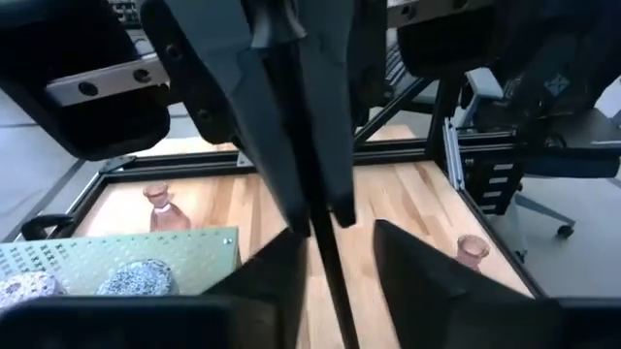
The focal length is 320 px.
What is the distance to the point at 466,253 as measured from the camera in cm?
39.6

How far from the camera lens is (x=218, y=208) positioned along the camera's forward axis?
601 millimetres

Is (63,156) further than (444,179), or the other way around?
(63,156)

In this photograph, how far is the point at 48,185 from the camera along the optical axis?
2062 millimetres

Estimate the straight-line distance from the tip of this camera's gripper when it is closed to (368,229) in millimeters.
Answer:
449

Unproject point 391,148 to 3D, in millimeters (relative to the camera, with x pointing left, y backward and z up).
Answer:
(-180, -724, 64)

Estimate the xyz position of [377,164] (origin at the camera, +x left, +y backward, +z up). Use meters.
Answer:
(-0.144, -0.699, 0.027)

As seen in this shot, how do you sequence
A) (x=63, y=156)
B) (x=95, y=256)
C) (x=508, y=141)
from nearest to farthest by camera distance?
(x=95, y=256) → (x=508, y=141) → (x=63, y=156)

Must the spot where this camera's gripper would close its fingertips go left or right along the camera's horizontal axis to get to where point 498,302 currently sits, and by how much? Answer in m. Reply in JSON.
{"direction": "right", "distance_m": 0.020}

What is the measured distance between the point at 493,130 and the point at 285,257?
2.792ft

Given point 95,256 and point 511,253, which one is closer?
point 95,256

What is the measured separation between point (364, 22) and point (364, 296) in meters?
0.41

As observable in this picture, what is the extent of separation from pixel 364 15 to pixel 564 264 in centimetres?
186.6

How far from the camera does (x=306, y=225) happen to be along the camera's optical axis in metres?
0.10

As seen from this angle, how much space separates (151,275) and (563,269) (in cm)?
179.5

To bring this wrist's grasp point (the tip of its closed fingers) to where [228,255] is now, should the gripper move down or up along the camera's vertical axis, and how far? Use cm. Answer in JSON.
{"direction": "down", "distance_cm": 6.4}

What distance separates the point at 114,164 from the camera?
689mm

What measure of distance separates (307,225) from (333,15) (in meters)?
0.06

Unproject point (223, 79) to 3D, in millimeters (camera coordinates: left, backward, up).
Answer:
(22, -77, 24)

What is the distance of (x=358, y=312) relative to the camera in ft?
1.38

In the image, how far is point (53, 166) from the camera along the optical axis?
7.354 ft

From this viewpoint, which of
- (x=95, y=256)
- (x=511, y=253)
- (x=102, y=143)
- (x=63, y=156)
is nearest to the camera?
(x=102, y=143)

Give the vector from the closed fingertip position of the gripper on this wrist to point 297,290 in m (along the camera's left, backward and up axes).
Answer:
(0.014, 0.030, -0.010)

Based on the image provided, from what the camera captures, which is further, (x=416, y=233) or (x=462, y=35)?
(x=416, y=233)

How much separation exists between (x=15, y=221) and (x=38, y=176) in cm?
45.8

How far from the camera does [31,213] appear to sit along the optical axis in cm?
185.1

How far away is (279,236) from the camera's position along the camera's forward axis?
92 mm
